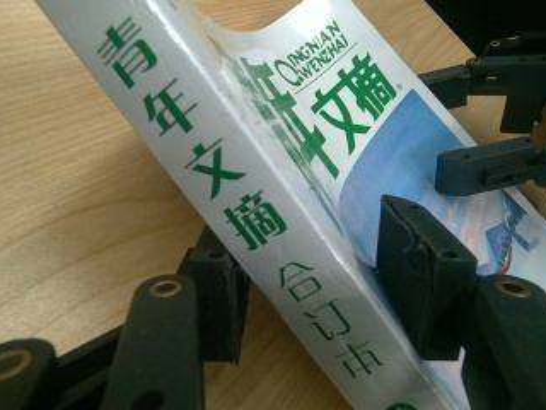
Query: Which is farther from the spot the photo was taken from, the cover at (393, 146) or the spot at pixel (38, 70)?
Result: the cover at (393, 146)
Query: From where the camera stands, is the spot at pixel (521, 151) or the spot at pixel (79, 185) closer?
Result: the spot at pixel (79, 185)
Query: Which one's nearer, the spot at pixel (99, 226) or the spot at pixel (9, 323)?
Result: the spot at pixel (9, 323)
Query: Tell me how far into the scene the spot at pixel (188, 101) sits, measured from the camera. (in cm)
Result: 6.7cm
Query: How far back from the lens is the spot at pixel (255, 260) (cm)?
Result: 7.4cm
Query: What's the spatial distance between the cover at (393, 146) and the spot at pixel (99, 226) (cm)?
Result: 13.7cm
